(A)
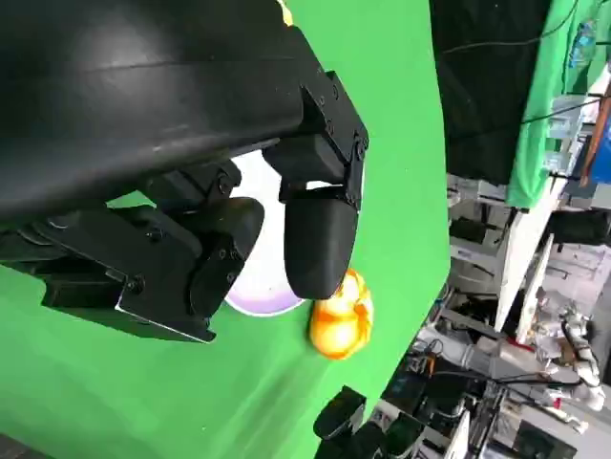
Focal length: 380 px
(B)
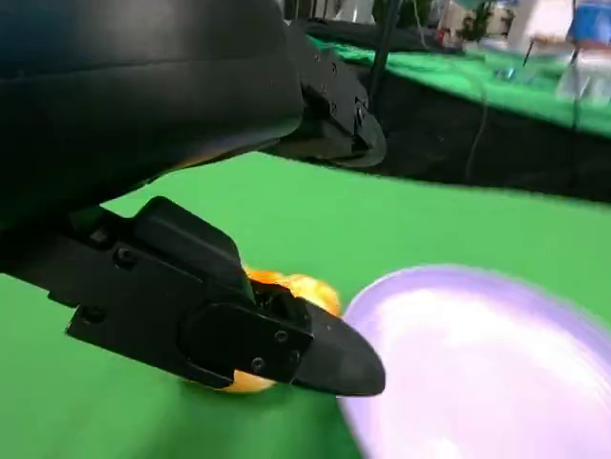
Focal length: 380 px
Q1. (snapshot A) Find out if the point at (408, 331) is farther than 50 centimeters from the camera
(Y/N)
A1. Y.

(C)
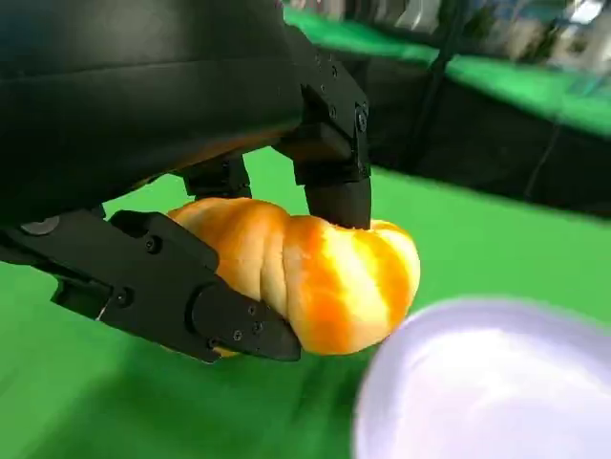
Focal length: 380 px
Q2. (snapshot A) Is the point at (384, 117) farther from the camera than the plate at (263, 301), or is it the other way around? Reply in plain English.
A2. When the point at (384, 117) and the plate at (263, 301) are compared by camera distance, the farther is the point at (384, 117).

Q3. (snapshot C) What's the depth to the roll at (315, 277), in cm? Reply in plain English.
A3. The roll at (315, 277) sits 11.9 centimeters from the camera.

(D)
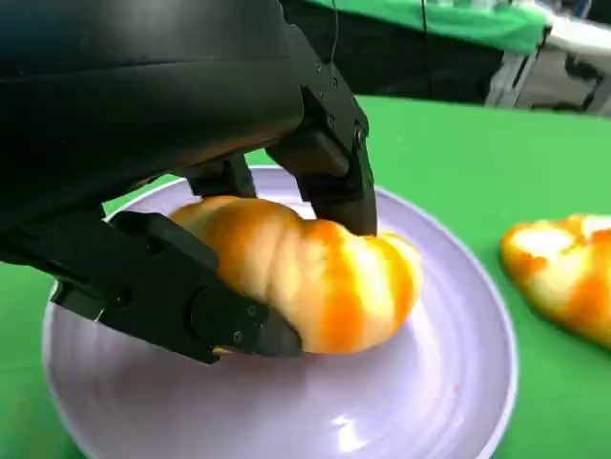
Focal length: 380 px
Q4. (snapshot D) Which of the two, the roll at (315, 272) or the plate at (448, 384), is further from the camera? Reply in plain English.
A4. Of the roll at (315, 272) and the plate at (448, 384), the one sitting further away is the plate.

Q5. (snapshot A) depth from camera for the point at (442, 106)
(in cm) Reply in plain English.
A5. The point at (442, 106) is at a depth of 95.0 centimeters.

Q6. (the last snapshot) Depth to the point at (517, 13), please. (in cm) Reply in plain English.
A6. The range from the camera to the point at (517, 13) is 78.4 centimeters.

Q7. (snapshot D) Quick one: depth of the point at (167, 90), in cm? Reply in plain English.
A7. The distance from the camera to the point at (167, 90) is 6.1 centimeters.

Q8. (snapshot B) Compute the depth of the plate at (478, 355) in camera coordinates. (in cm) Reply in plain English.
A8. The z-distance from the camera to the plate at (478, 355) is 25.4 centimeters.

